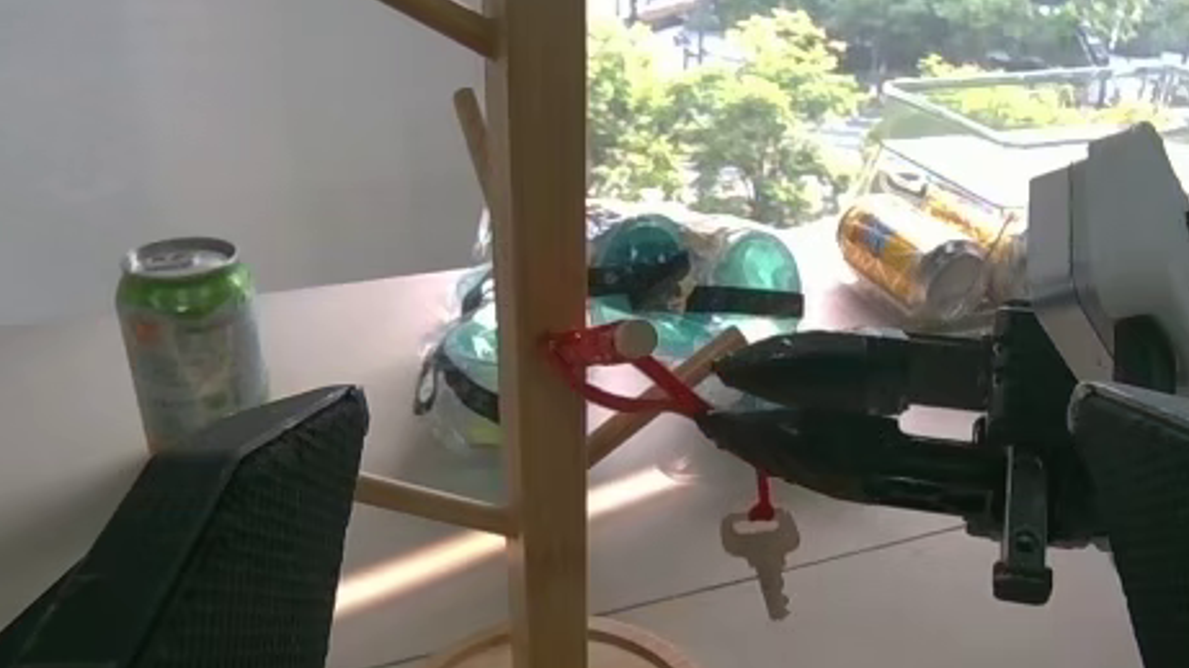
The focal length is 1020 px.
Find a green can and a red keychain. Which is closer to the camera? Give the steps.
Green can: at (189, 344), depth ≈ 47.0 cm
Red keychain: at (658, 383), depth ≈ 26.2 cm
Comparison: 26.2 < 47.0
Closer to the camera: red keychain
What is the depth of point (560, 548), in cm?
30.1
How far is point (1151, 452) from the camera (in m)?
0.087
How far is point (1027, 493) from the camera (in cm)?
22.5
